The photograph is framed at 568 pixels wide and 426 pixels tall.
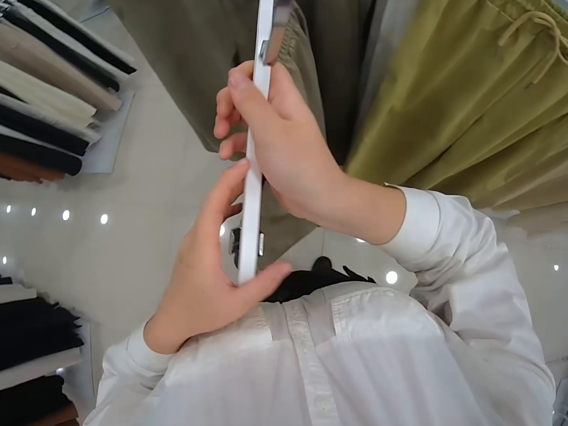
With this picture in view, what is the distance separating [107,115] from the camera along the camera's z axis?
1432mm

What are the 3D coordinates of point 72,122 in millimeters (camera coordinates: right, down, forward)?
(-1051, -493, 1057)

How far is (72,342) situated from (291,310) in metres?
1.86

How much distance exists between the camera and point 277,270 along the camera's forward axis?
0.644ft

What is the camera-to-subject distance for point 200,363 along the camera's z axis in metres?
0.20

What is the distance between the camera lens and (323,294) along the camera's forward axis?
263mm

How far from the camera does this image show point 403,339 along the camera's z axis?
19.1cm

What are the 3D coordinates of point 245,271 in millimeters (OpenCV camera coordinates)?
(-27, 42, 194)

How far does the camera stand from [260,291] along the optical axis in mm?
197

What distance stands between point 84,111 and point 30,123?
0.35 meters

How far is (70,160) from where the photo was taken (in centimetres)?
110.8

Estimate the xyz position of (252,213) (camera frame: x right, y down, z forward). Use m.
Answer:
(-0.022, 0.000, 0.191)

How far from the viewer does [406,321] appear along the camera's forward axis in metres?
0.20

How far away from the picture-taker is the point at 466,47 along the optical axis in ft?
0.80
